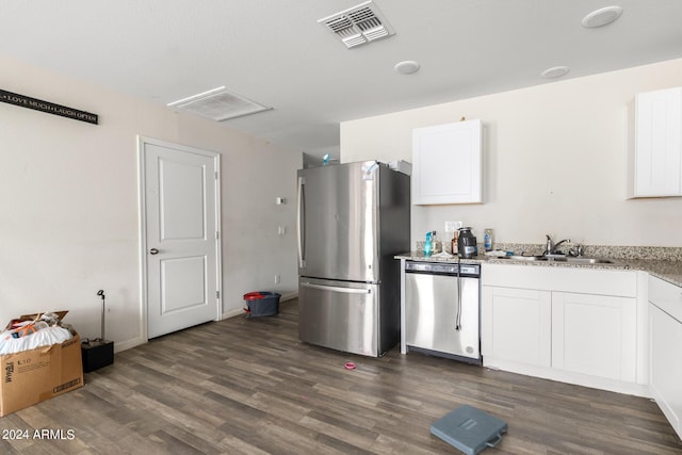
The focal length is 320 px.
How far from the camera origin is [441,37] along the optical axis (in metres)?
2.23

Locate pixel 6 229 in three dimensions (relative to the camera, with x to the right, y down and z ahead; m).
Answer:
(-2.51, 0.02, 2.42)

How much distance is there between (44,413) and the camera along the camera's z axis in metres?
2.09

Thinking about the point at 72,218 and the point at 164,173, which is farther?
the point at 164,173

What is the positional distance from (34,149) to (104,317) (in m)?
1.53

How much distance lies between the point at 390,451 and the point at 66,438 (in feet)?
6.06

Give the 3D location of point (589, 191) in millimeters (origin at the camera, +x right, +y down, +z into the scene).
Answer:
(2182, -318, 2826)

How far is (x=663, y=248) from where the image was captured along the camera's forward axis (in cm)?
257

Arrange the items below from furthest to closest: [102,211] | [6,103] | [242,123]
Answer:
1. [242,123]
2. [102,211]
3. [6,103]

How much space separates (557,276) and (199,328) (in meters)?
3.67

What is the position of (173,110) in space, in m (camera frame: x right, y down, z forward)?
(-1.86, -1.30, 3.57)

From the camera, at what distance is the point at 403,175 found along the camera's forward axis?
133 inches

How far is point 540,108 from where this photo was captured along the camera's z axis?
2994mm

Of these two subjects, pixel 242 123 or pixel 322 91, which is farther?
pixel 242 123

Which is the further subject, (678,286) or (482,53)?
(482,53)

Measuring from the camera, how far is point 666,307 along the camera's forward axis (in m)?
1.80

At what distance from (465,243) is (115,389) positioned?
300 cm

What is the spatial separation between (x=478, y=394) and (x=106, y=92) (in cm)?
407

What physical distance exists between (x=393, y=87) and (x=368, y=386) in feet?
8.53

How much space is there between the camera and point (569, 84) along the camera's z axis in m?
2.88

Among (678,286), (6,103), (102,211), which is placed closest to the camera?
(678,286)

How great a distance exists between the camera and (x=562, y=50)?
7.85 ft

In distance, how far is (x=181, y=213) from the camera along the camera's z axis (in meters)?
3.68
